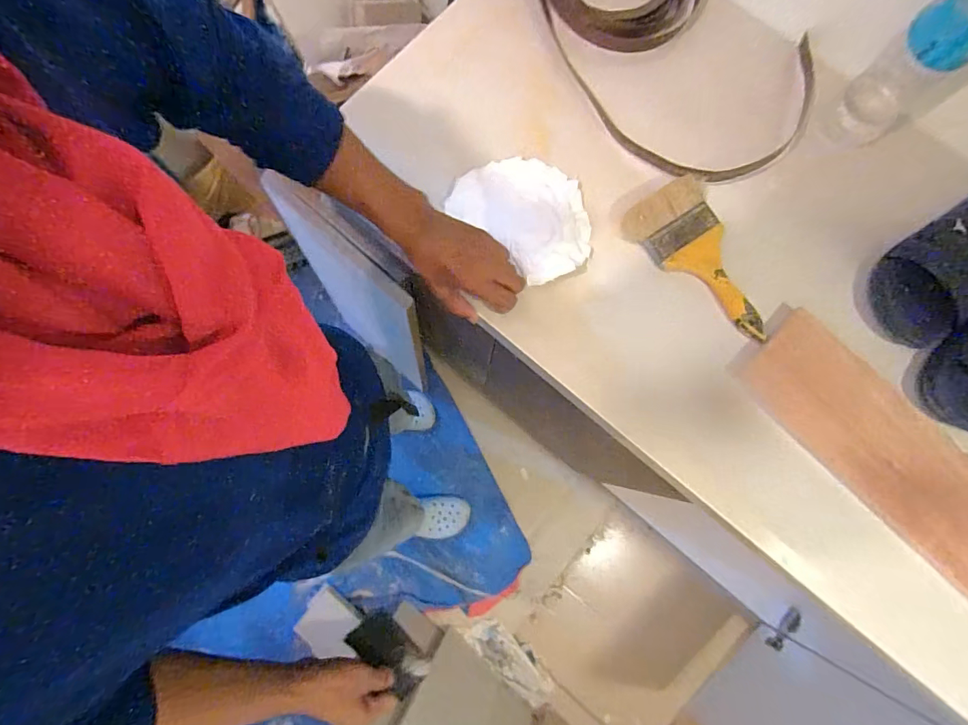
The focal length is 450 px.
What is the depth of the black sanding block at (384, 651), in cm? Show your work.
Opposite edges: (360, 620), (421, 682)
Actual size across the line of sight ~ 11.7 cm
Size in pixels = sqrt((421 - 360)**2 + (682 - 620)**2) = 87 px
Depth = focal length * actual size / size in pixels = 450 * 11.7 / 87 = 60.5 cm
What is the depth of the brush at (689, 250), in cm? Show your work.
Opposite edges: (673, 179), (757, 341)
Actual size across the line of sight ~ 23.1 cm
Size in pixels = sqrt((757 - 673)**2 + (341 - 179)**2) = 182 px
Depth = focal length * actual size / size in pixels = 450 * 23.1 / 182 = 57.1 cm
